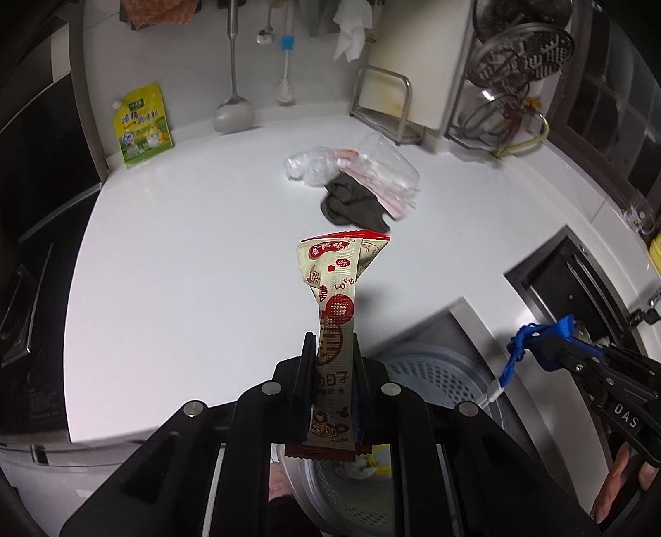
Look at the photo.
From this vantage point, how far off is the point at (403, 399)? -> 0.071 meters
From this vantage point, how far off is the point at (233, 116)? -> 0.436 meters
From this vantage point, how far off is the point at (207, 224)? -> 0.299 meters
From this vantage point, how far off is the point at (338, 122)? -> 0.569 meters
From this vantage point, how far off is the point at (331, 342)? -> 0.098 meters
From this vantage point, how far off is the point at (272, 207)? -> 0.327 meters
